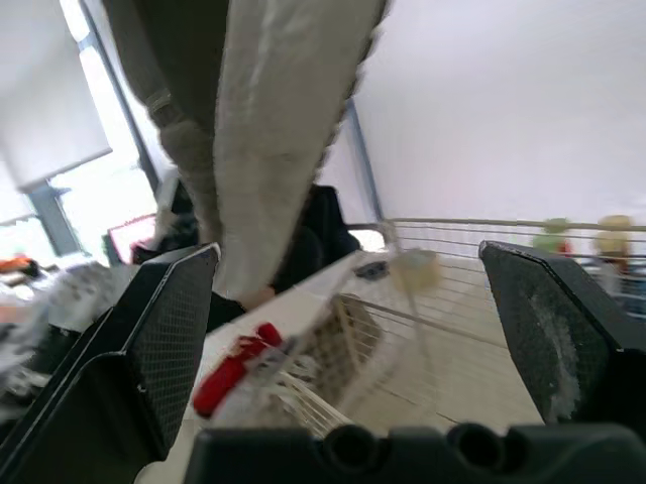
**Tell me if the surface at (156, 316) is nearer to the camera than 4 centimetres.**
No

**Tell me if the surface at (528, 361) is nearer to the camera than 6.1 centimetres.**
No

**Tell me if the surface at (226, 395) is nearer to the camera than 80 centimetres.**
Yes

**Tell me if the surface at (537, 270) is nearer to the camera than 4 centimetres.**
No

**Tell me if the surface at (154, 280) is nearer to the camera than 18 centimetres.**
Yes

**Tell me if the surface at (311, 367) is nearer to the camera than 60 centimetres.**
Yes

